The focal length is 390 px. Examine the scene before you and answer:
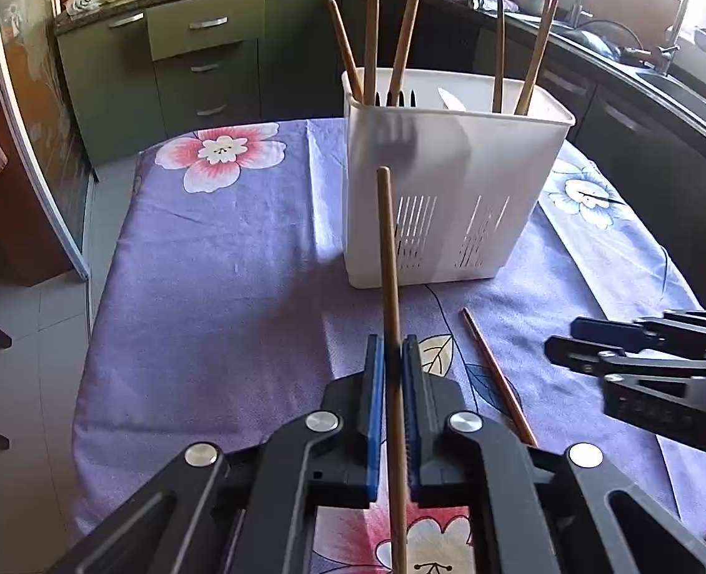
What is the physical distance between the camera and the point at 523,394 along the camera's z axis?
0.833 feet

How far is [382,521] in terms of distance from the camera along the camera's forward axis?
0.655ft

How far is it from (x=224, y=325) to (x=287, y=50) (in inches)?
64.97

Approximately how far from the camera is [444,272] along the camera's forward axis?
0.996 ft

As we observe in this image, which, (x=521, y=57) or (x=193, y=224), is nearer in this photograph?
(x=193, y=224)

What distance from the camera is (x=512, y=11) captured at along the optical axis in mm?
877

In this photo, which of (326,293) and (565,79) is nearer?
(326,293)

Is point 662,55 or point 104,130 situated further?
point 104,130

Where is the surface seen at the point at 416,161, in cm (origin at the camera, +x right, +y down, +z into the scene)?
(3.6, -7.2, 21.2)

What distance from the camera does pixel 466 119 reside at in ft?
0.623

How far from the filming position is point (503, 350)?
27.7 centimetres

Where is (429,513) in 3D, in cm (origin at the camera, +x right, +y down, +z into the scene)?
(4.3, 14.0, 20.3)

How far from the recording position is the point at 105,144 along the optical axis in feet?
4.655

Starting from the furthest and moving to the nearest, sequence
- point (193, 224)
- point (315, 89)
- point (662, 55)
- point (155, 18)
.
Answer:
1. point (315, 89)
2. point (155, 18)
3. point (662, 55)
4. point (193, 224)

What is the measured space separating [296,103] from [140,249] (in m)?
1.689

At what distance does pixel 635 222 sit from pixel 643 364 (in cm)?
33.7

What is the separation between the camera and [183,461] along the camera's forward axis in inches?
2.71

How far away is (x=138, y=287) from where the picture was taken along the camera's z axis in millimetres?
298

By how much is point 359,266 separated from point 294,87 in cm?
171.1

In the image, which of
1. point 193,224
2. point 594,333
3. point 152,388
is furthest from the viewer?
point 193,224

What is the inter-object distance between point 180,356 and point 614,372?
0.281m

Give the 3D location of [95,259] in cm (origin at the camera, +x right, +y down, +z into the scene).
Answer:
(-100.1, -8.2, 124.6)

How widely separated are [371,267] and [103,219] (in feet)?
5.135
